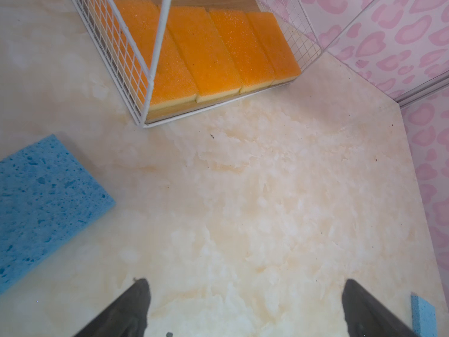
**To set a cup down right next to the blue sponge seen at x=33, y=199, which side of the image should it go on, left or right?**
Left

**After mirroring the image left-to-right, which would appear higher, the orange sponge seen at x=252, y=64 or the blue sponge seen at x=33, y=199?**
The orange sponge

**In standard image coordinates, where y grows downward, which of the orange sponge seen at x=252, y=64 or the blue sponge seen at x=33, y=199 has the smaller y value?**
The orange sponge

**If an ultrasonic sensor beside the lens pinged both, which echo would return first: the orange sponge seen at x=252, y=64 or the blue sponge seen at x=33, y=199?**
The blue sponge

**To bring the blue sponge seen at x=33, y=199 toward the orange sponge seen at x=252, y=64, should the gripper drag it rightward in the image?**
Yes

